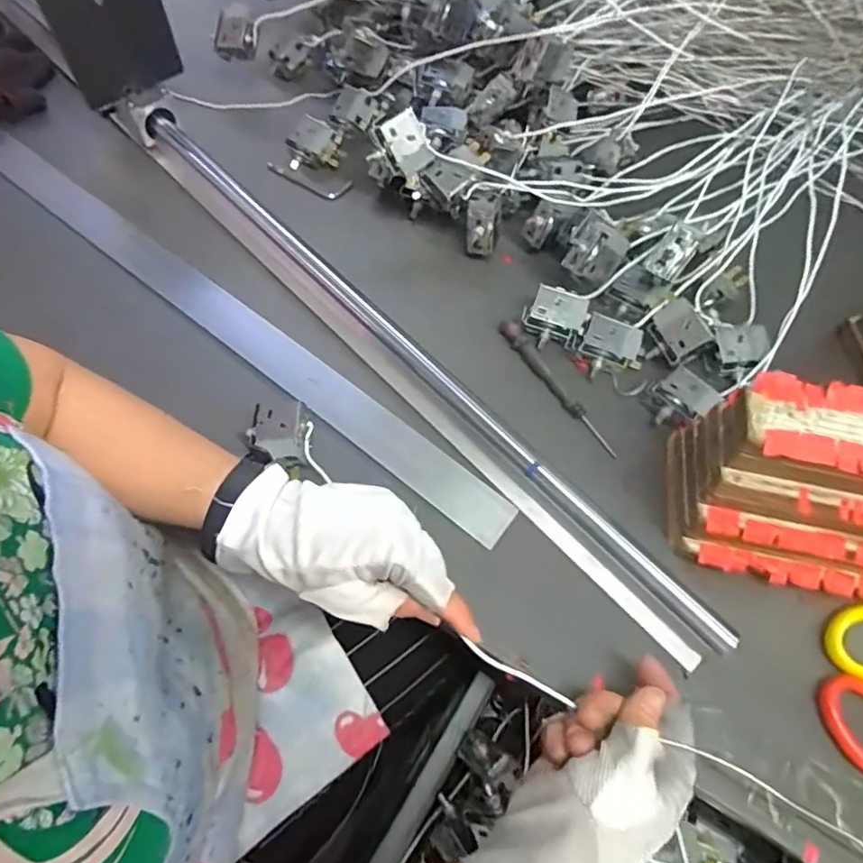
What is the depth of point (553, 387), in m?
0.45
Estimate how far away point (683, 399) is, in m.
0.43
